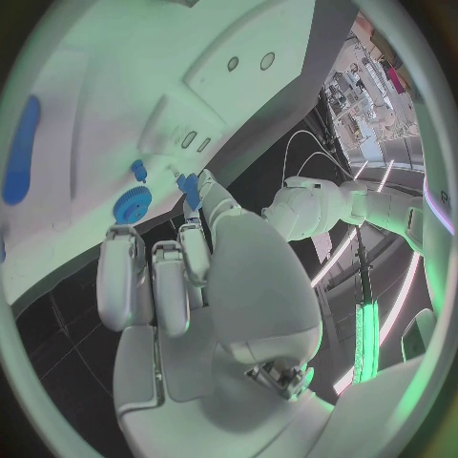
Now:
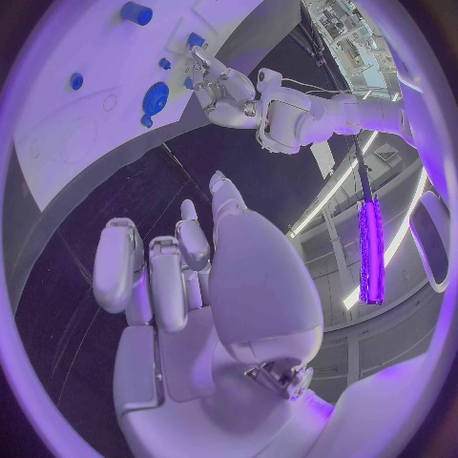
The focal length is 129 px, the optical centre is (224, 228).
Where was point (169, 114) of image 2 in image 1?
[155, 209]
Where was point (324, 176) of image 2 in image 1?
[321, 261]
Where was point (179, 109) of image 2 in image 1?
[170, 202]
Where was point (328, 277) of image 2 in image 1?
[319, 353]
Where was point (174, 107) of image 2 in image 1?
[162, 203]
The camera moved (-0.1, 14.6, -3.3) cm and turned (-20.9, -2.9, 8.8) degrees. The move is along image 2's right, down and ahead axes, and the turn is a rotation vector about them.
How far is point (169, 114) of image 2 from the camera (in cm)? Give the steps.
Match in image 1: (155, 209)
Lens distortion: too large to triangulate
Depth by eye ≈ 27.7 cm
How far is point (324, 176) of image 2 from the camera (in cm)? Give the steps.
Match in image 1: (321, 261)
Lens distortion: too large to triangulate
Depth by eye ≈ 99.8 cm
